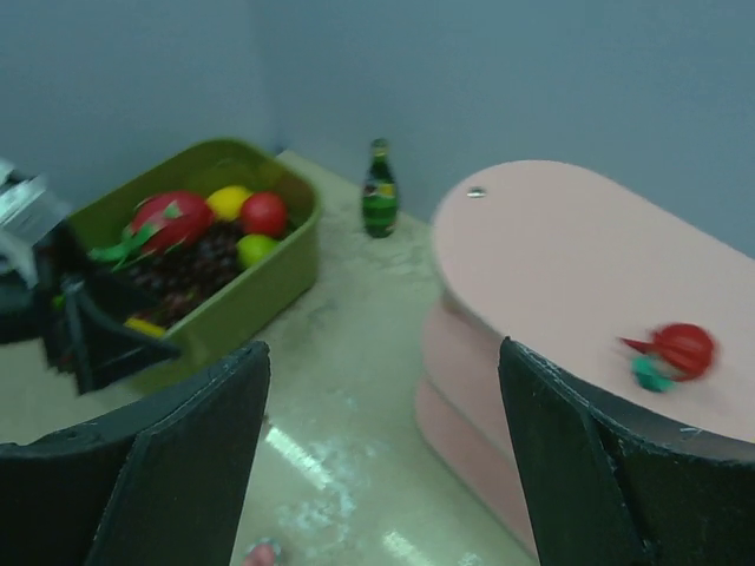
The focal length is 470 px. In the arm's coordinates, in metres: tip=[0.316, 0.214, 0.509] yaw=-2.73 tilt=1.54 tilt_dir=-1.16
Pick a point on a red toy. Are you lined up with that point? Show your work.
Red toy: pixel (673, 351)
Where the gripper would land if it went straight down: (385, 481)
Offset right in the picture ≈ 0.167 m
Offset up in the picture ≈ 0.057 m
Picture right, in the arm's axes = (cos(yaw), sin(yaw)) = (cos(-2.73), sin(-2.73)) = (-0.916, -0.400)
Picture up, in the arm's axes = (-sin(yaw), cos(yaw)) = (0.400, -0.916)
Move = offset right * picture right + offset up * picture up = 0.167 * (-0.916, -0.400) + 0.057 * (0.400, -0.916) = (-0.130, -0.119) m
Goal = tip + move = (0.316, 0.214) + (-0.130, -0.119) = (0.186, 0.095) m
Distance to move = sqrt((-0.130)^2 + (-0.119)^2) = 0.176 m
Lined up (within 0.02 m)? 0.176 >= 0.02, so no
